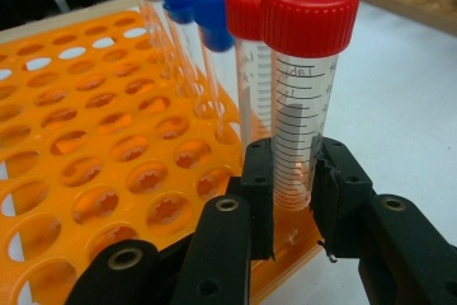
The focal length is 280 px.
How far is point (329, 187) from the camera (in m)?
0.08
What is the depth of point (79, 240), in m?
0.10
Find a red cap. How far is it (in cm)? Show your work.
Position in the image: (307, 26)
Edges: (262, 29), (352, 29)
Apparent size = 352 - 262 = 90 px
Physical size ≈ 1.9 cm
Distance = focal length · physical size / apparent size = 280 · 1.9 / 90 = 5.9 cm
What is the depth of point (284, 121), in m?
0.08
